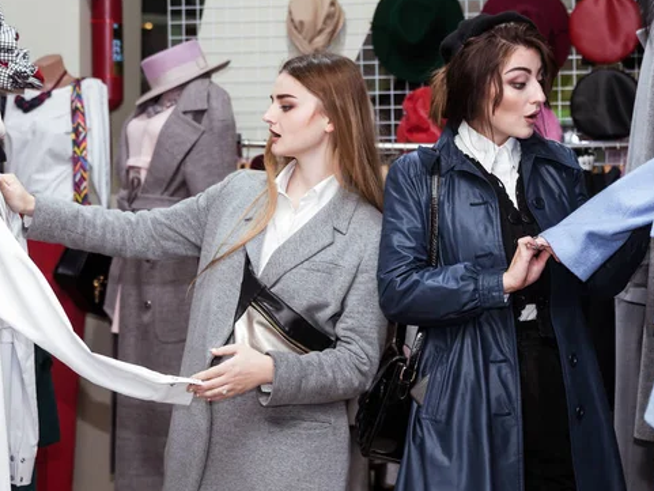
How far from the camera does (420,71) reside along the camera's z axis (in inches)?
185

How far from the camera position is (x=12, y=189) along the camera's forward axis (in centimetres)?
261

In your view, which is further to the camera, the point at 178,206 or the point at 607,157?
the point at 607,157

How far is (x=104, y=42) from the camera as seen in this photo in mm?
4736

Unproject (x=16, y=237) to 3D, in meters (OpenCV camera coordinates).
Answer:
(-0.74, -0.02, 2.68)

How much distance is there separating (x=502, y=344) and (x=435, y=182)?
1.37 feet

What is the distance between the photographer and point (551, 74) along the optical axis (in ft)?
9.03

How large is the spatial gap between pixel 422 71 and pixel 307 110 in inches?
77.6

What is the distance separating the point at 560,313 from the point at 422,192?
0.43 metres

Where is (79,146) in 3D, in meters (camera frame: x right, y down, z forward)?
(-0.93, -0.37, 4.19)

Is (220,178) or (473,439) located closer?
(473,439)

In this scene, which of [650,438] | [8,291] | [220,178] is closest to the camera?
[8,291]

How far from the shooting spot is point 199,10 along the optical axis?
510 cm

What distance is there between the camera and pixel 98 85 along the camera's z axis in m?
4.33

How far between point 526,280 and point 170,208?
102cm

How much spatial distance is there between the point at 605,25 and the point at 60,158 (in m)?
2.22

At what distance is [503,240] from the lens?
2590 millimetres

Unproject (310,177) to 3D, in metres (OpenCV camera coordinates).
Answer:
(-0.04, -0.18, 2.88)

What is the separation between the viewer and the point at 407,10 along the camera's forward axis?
4.66 metres

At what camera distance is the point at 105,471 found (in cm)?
472

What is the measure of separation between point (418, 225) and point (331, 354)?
36cm

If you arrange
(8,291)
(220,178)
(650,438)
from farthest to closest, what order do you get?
(220,178) → (650,438) → (8,291)
